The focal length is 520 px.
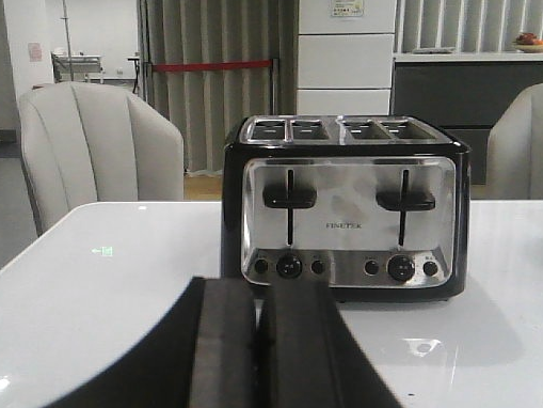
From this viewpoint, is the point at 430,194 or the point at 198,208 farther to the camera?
the point at 198,208

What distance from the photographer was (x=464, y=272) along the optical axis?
0.553m

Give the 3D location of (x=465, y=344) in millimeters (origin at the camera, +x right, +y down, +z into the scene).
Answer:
(182, 131, 499)

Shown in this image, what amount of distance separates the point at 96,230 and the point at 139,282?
214 millimetres

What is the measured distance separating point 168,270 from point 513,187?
4.482ft

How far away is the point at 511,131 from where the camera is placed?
1656mm

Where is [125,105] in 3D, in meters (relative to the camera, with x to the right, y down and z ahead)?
(-0.452, -0.305, 1.609)

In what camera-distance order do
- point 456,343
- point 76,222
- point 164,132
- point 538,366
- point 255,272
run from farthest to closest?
point 164,132 > point 76,222 > point 255,272 > point 456,343 > point 538,366

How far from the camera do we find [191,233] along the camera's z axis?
0.783 meters

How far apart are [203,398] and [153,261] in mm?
626

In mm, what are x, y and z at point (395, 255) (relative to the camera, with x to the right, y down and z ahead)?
(128, 54, 547)

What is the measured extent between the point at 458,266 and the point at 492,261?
168 mm

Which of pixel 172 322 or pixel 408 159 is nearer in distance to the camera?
pixel 172 322

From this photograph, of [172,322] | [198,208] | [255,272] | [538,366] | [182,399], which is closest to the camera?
[182,399]

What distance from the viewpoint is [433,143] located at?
52.6 centimetres

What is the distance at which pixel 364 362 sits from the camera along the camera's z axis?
88 millimetres

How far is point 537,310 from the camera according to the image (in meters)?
0.562

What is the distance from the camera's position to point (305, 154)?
1.708 feet

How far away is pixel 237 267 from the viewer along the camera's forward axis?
55.0 centimetres

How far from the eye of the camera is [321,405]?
7.6 cm

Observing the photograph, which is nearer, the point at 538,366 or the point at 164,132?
the point at 538,366

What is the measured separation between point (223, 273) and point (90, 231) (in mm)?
322

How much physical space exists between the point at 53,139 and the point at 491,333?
4.310 ft
